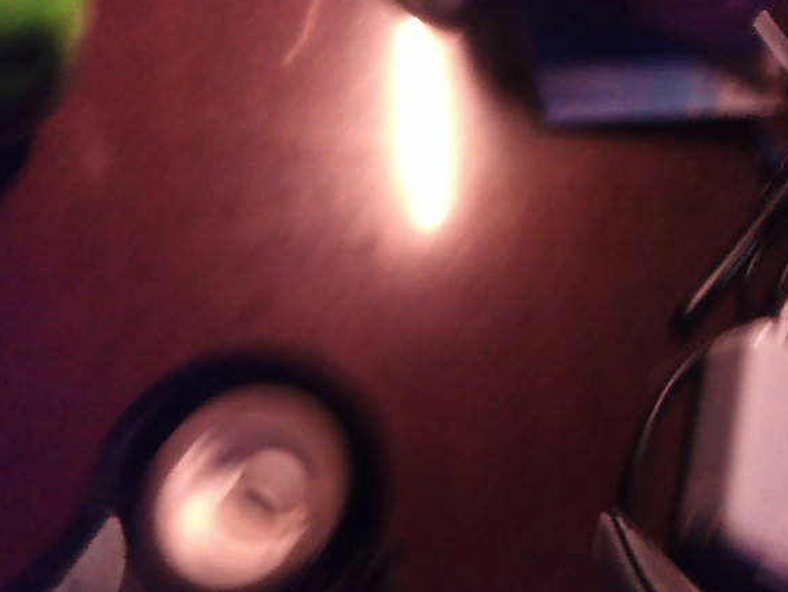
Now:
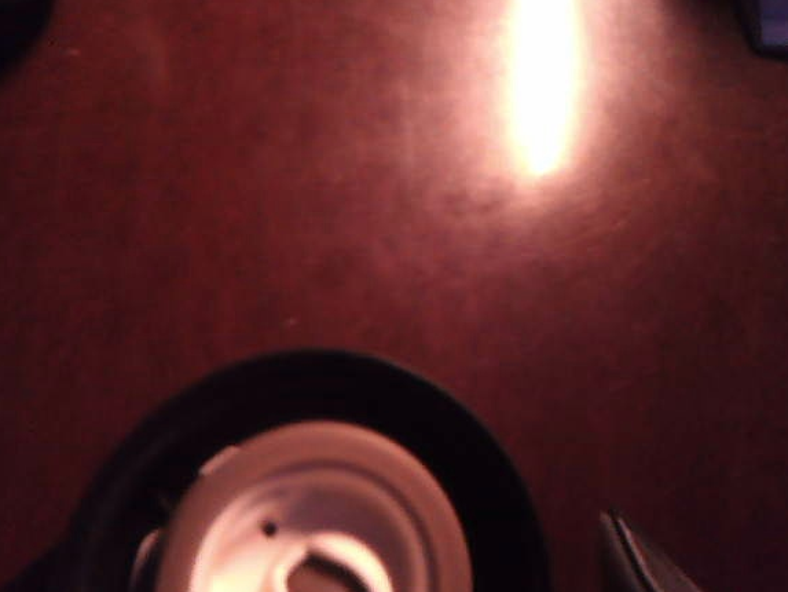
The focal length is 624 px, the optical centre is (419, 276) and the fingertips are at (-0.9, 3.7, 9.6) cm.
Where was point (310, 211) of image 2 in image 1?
[237, 262]
